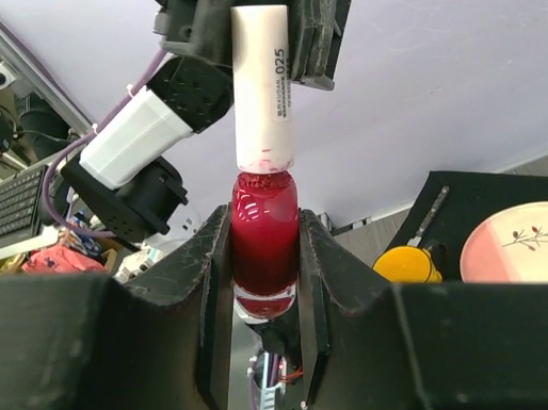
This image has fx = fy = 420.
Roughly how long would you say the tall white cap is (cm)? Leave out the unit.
4.4

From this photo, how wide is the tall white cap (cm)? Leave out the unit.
1.5

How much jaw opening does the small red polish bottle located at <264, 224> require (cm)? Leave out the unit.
1.6

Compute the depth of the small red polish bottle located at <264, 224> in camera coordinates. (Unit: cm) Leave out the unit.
11.6

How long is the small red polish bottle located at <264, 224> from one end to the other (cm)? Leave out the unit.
9.3

